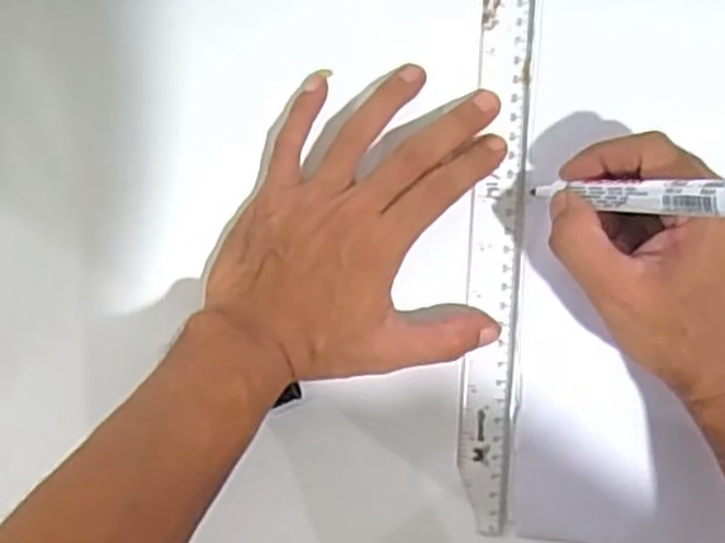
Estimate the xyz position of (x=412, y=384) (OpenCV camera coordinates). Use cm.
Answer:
(2.7, 6.1, 44.6)

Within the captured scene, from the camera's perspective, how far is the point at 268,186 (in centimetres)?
43.2

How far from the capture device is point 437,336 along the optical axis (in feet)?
1.382

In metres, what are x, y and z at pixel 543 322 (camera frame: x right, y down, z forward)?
(0.095, 0.027, 0.439)

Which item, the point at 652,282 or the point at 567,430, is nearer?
the point at 652,282

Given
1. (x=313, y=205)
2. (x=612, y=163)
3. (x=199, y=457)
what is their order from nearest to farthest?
(x=199, y=457) → (x=612, y=163) → (x=313, y=205)

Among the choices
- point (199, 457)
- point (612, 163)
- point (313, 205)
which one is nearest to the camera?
point (199, 457)

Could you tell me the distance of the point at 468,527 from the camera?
1.465 feet

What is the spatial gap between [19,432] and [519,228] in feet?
0.979

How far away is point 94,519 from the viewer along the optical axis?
0.968 feet

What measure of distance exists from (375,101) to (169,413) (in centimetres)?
19.2

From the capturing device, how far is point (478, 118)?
0.427m

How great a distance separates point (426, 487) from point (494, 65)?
9.04 inches

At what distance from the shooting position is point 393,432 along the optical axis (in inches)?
17.68

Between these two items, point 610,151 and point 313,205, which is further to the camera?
point 313,205

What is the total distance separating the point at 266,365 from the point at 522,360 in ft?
0.454

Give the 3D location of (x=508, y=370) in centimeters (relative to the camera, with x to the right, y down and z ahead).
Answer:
(7.8, 5.2, 44.1)

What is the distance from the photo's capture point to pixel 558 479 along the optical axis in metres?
0.442

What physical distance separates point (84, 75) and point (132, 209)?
81mm

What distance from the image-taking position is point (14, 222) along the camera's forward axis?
0.464m

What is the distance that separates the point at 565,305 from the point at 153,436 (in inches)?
8.78

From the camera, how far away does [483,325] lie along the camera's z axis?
42.9cm

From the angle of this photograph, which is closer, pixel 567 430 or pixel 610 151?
pixel 610 151
